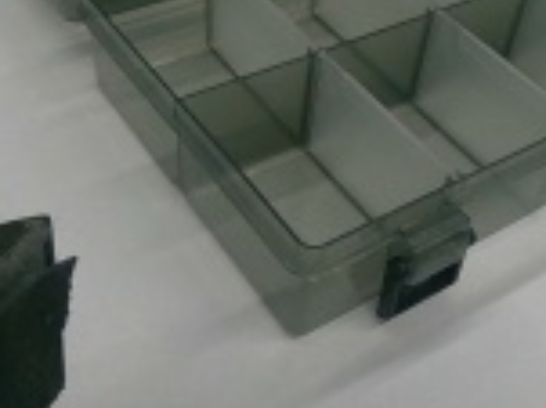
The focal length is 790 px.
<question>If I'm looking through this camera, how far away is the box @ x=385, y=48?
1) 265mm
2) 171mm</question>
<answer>1)</answer>
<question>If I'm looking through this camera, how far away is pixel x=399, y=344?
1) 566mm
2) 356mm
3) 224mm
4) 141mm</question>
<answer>3)</answer>
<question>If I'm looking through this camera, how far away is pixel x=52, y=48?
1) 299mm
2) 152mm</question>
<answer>1)</answer>
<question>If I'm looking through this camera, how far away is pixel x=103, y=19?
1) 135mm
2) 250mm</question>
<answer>2)</answer>
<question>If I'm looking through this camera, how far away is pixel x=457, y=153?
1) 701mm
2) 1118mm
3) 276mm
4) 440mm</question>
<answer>3)</answer>
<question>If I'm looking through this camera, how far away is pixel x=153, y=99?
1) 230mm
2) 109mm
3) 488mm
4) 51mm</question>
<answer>1)</answer>
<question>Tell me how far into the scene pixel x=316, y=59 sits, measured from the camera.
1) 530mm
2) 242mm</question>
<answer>2)</answer>
